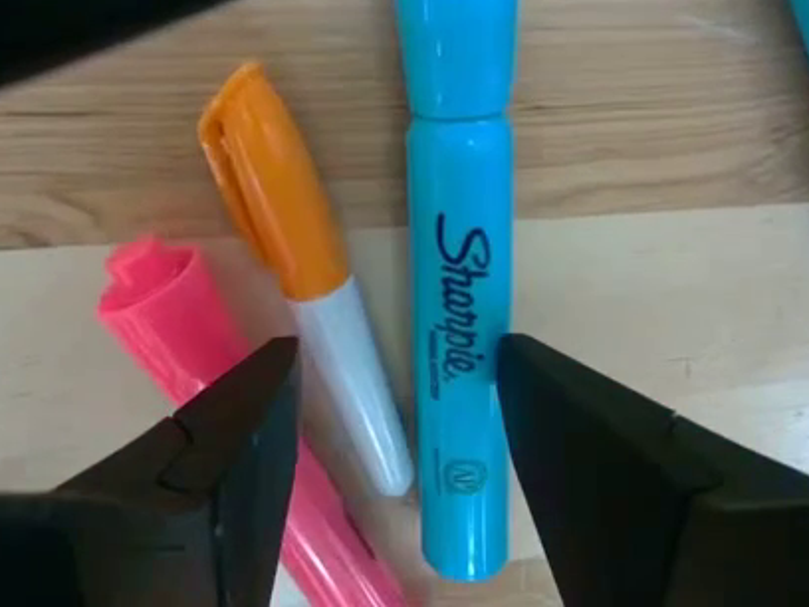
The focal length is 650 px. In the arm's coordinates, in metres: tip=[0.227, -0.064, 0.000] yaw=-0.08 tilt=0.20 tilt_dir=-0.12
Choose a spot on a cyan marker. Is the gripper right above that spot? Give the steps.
Cyan marker: pixel (453, 330)
Where the gripper would land: (392, 344)
Error right in the image ~ 0.008 m
Error up in the image ~ 0.006 m
Image right, in the arm's axes = (cos(yaw), sin(yaw)) = (cos(-0.08), sin(-0.08)) = (0.997, -0.080)
Image up, in the arm's axes = (-sin(yaw), cos(yaw)) = (0.080, 0.997)
Move = error right * image right + error up * image up = 0.008 * (0.997, -0.080) + 0.006 * (0.080, 0.997) = (0.008, 0.005) m
Target = tip + move = (0.227, -0.064) + (0.008, 0.005) = (0.235, -0.059) m
Distance to move = sqrt(0.008**2 + 0.005**2) = 0.009 m
Lined up (within 0.02 m)? 0.009 < 0.02, so yes
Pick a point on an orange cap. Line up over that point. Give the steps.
Orange cap: pixel (304, 290)
Where the gripper would land: (392, 344)
Error right in the image ~ -0.017 m
Error up in the image ~ 0.014 m
Image right, in the arm's axes = (cos(yaw), sin(yaw)) = (cos(-0.08), sin(-0.08)) = (0.997, -0.080)
Image up, in the arm's axes = (-sin(yaw), cos(yaw)) = (0.080, 0.997)
Move = error right * image right + error up * image up = -0.017 * (0.997, -0.080) + 0.014 * (0.080, 0.997) = (-0.016, 0.015) m
Target = tip + move = (0.227, -0.064) + (-0.016, 0.015) = (0.211, -0.049) m
Distance to move = sqrt((-0.016)**2 + 0.015**2) = 0.022 m
Lined up to begin with (within 0.02 m)? 0.022 >= 0.02, so no
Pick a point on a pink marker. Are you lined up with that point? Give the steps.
Pink marker: pixel (175, 340)
Where the gripper would land: (392, 344)
Error right in the image ~ -0.039 m
Error up in the image ~ 0.006 m
Image right, in the arm's axes = (cos(yaw), sin(yaw)) = (cos(-0.08), sin(-0.08)) = (0.997, -0.080)
Image up, in the arm's axes = (-sin(yaw), cos(yaw)) = (0.080, 0.997)
Move = error right * image right + error up * image up = -0.039 * (0.997, -0.080) + 0.006 * (0.080, 0.997) = (-0.038, 0.009) m
Target = tip + move = (0.227, -0.064) + (-0.038, 0.009) = (0.189, -0.055) m
Distance to move = sqrt((-0.038)**2 + 0.009**2) = 0.039 m
Lined up (within 0.02 m)? 0.039 >= 0.02, so no
